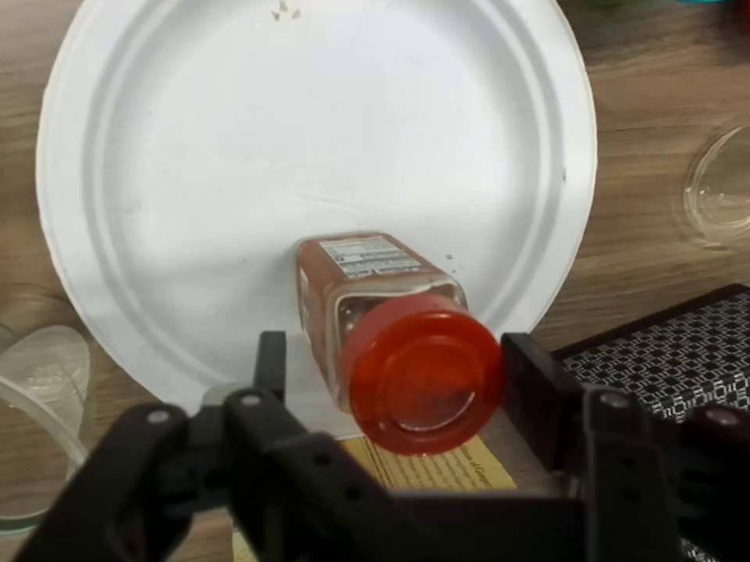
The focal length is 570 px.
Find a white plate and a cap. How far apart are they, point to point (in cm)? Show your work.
White plate: pixel (254, 126), depth ≈ 23.0 cm
Cap: pixel (421, 356), depth ≈ 14.8 cm
Offset in the image plane ≈ 9.5 cm
Depth offset = 23.0 - 14.8 = 8.2 cm
Total distance = sqrt(offset in the image plane^2 + depth offset^2) = sqrt(9.5^2 + 8.2^2) = 12.5 cm
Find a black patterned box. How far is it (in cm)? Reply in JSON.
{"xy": [695, 356], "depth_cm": 24.0}
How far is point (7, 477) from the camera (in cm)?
26.0
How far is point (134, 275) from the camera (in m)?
0.23
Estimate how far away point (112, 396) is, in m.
0.26
